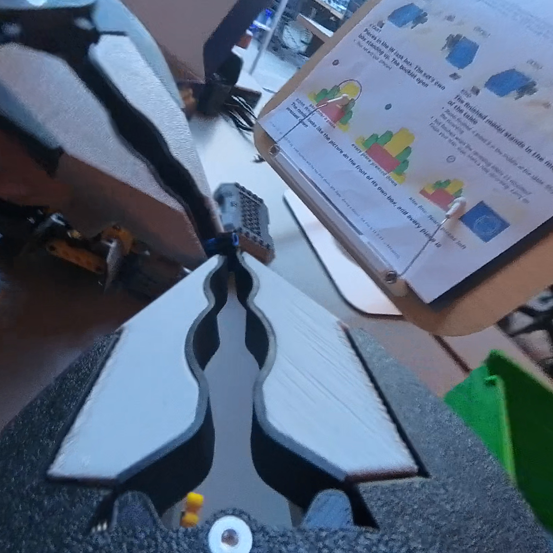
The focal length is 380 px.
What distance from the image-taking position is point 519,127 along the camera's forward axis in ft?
1.19

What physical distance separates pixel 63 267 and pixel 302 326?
23.5cm

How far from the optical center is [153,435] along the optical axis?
66mm

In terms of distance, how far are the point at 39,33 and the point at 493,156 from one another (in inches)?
14.02

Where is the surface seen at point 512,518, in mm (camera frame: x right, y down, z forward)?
(35, 37, 61)

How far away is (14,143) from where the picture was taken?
15.8cm

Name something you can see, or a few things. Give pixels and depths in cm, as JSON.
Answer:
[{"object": "stand", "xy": [491, 111], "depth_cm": 37.4}, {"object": "grey block", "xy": [243, 215], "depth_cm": 36.8}, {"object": "blue pin", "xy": [223, 242], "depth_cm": 14.5}]

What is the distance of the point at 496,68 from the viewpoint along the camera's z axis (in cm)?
38.3

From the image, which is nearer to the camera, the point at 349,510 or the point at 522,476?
the point at 349,510

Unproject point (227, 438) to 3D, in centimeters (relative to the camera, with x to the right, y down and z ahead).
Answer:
(-3.3, 10.6, 23.8)

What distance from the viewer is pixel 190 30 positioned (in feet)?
1.77

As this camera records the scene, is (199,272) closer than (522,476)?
Yes

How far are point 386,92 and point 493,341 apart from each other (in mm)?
352

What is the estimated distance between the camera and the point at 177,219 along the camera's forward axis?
138 mm

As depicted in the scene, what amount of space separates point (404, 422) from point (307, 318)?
0.04 m

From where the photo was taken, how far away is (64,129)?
0.12 meters

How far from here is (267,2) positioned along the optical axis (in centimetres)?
51.9
